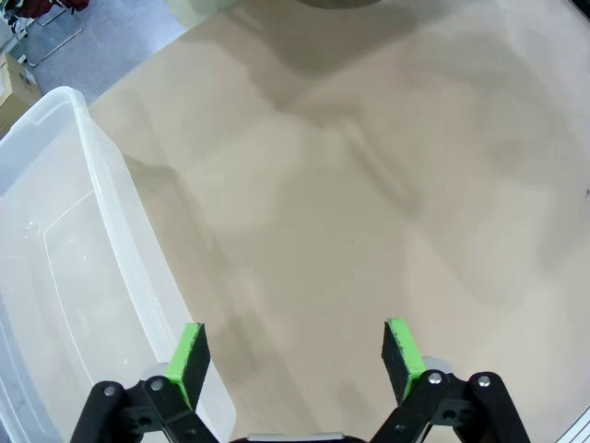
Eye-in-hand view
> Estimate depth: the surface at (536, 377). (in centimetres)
22.1 centimetres
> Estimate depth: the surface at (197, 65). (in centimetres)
31.3 centimetres
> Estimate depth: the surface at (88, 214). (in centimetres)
29.6 centimetres
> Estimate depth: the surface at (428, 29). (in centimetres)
29.0 centimetres
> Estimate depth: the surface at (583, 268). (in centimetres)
23.1 centimetres
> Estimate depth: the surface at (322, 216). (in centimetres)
26.8 centimetres
